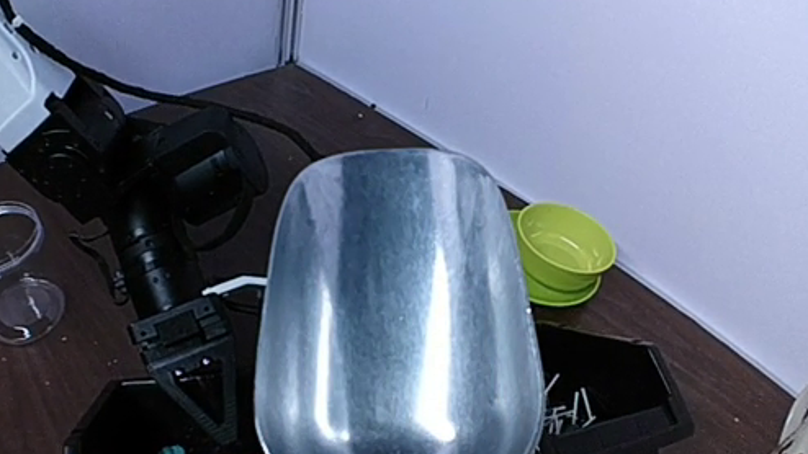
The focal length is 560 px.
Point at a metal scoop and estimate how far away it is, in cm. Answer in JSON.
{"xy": [398, 369], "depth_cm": 12.7}
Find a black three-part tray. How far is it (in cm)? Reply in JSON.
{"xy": [591, 446], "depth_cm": 29.3}
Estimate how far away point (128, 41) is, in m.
0.706
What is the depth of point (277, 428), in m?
0.106
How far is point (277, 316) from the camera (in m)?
0.121
